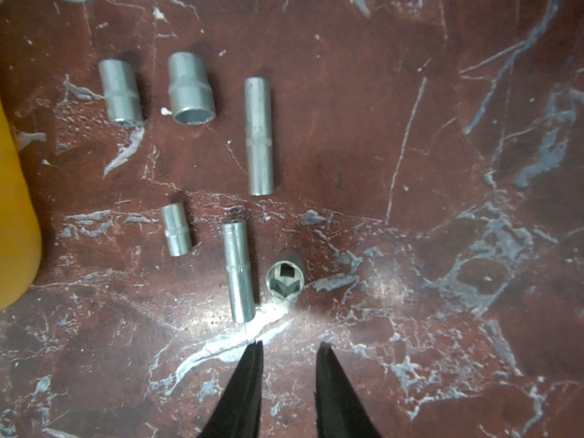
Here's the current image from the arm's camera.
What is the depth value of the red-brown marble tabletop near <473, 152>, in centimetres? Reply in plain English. The camera depth at the red-brown marble tabletop near <473, 152> is 10.9cm.
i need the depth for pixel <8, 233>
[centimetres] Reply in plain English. The distance from the camera to pixel <8, 233> is 12.0cm.
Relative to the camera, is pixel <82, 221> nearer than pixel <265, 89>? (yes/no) no
